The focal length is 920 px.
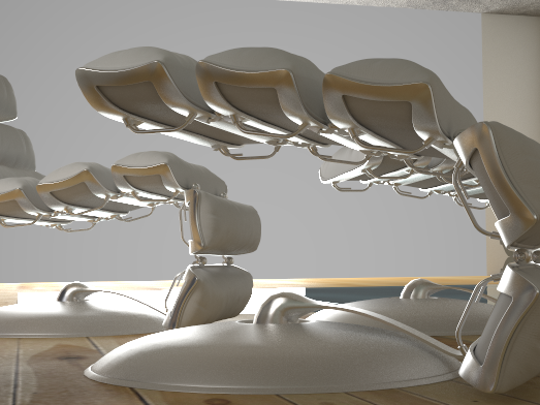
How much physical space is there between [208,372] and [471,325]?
36.5 inches

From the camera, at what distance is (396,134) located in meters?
1.17

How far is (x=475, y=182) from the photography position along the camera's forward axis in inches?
79.6

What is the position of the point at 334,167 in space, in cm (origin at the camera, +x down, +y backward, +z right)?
(-8, -222, 15)

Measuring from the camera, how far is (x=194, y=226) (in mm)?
1837

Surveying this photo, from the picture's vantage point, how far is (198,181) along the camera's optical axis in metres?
2.10

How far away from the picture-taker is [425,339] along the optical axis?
1.24 m

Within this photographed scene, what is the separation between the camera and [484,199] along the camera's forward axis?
2408 millimetres

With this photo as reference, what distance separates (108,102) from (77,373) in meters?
0.38

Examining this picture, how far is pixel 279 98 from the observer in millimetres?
1078

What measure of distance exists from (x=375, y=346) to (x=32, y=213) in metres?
1.05

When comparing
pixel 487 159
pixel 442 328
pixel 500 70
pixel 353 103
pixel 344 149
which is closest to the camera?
pixel 487 159

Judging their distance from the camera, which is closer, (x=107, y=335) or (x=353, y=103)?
(x=353, y=103)

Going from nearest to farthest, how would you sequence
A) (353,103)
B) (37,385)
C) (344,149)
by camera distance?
(353,103)
(37,385)
(344,149)

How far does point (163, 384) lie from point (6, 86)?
1.54 m

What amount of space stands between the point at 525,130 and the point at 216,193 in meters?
6.92

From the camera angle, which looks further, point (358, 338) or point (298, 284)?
point (298, 284)

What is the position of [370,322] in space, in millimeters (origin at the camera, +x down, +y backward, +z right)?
(252, -1915, 210)

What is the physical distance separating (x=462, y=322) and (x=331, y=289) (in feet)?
12.4

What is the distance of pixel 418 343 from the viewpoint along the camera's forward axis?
49.4 inches

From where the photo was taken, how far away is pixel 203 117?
123cm

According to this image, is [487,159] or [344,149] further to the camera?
[344,149]

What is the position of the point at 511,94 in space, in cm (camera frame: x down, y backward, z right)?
(-101, -865, 227)
